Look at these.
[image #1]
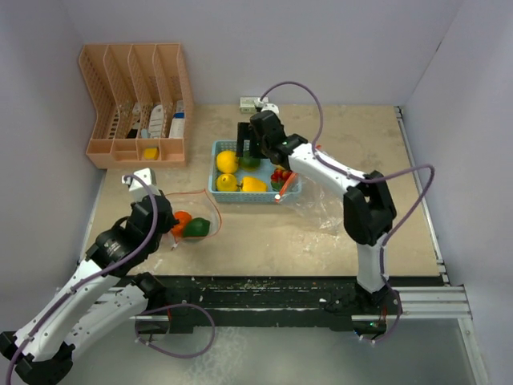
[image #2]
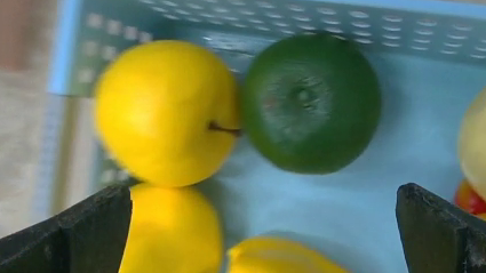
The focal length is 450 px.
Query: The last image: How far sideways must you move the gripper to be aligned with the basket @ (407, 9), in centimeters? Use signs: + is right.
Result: 6.0
